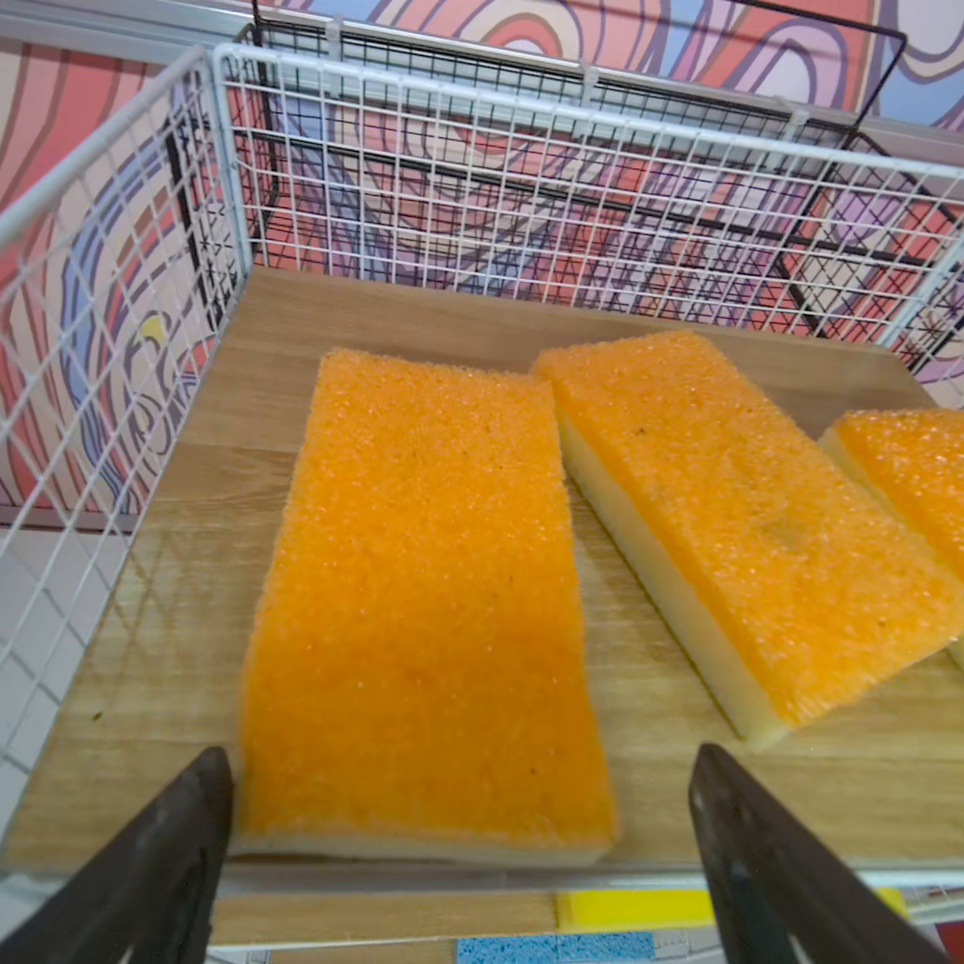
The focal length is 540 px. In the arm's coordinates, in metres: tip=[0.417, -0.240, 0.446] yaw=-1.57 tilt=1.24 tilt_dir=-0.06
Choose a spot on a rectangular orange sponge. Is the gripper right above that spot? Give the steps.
Rectangular orange sponge: pixel (420, 734)
Spot straight below the gripper: (456, 785)
Gap right in the image ≈ -0.007 m
Gap up in the image ≈ 0.007 m
Image right, in the arm's axes = (cos(yaw), sin(yaw)) = (cos(-1.57), sin(-1.57)) = (0.001, -1.000)
Image up, in the arm's axes = (-sin(yaw), cos(yaw)) = (1.000, 0.001)
Move = gap right × image right + gap up × image up = -0.007 × (0.001, -1.000) + 0.007 × (1.000, 0.001) = (0.007, 0.007) m
Goal = tip + move = (0.417, -0.240) + (0.007, 0.007) = (0.424, -0.233) m
Length of the move = √(0.007² + 0.007²) = 0.010 m
Lined up (within 0.02 m)? 0.010 < 0.02, so yes
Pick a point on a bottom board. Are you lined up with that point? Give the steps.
Bottom board: pixel (908, 778)
Spot straight below the gripper: (456, 785)
Gap right in the image ≈ 0.110 m
Gap up in the image ≈ 0.010 m
Image right, in the arm's axes = (cos(yaw), sin(yaw)) = (cos(-1.57), sin(-1.57)) = (0.001, -1.000)
Image up, in the arm's axes = (-sin(yaw), cos(yaw)) = (1.000, 0.001)
Move = gap right × image right + gap up × image up = 0.110 × (0.001, -1.000) + 0.010 × (1.000, 0.001) = (0.010, -0.110) m
Goal = tip + move = (0.417, -0.240) + (0.010, -0.110) = (0.427, -0.350) m
Length of the move = √(0.010² + (-0.110)²) = 0.110 m
Lined up (within 0.02 m)? 0.110 ≥ 0.02, so no
